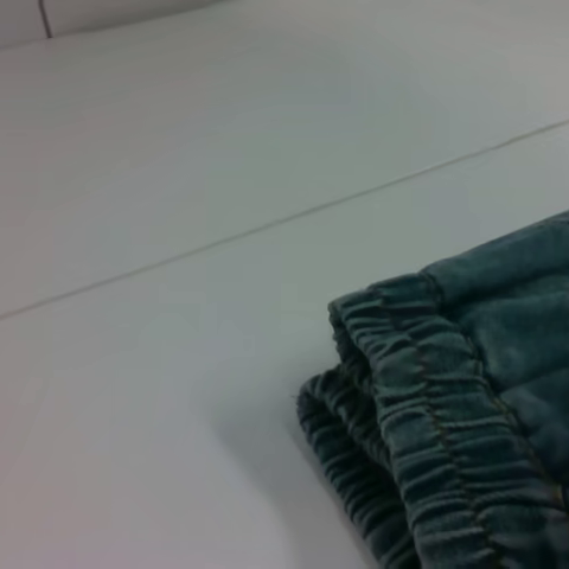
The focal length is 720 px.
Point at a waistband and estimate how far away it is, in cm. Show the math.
Position in the image: (424, 440)
Endpoints: (389, 462), (510, 413)
Size in pixels = √((510 - 389)² + (462 - 413)²) = 131 px
True size ≈ 4.4 cm
Distance from the camera = focal length × true size / size in pixels = 720 × 4.4 / 131 = 24.2 cm
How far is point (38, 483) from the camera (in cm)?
26.6
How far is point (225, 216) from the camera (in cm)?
42.8
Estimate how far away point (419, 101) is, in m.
0.554
